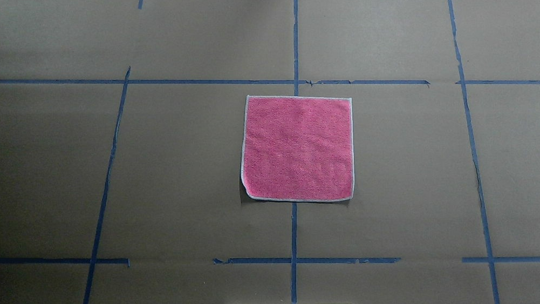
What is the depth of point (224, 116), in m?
0.863
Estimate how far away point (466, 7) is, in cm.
97.7
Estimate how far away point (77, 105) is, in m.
0.867
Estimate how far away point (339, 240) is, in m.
0.768
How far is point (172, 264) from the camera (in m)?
0.751
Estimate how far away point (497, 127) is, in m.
0.858
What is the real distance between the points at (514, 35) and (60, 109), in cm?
110.3
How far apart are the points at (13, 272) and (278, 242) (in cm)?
52.1
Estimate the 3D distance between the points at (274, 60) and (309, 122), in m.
0.183
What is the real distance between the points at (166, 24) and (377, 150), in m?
0.604
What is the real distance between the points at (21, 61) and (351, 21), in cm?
80.9
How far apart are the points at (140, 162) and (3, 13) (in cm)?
55.9
